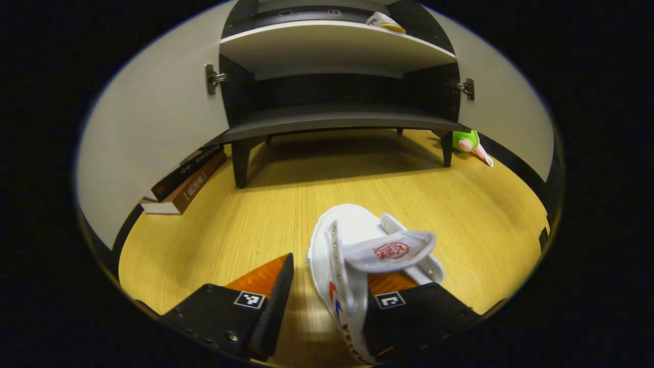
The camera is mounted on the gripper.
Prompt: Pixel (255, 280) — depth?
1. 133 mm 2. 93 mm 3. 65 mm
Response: 2.

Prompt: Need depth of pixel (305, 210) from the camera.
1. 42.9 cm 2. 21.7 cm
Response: 2.

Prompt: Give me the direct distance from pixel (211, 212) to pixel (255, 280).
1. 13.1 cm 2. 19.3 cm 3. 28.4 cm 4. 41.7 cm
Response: 2.

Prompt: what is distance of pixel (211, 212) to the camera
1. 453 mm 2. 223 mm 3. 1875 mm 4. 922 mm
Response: 2.

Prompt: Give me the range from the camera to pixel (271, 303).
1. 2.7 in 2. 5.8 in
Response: 1.

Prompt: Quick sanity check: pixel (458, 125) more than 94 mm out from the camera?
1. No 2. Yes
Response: 2.

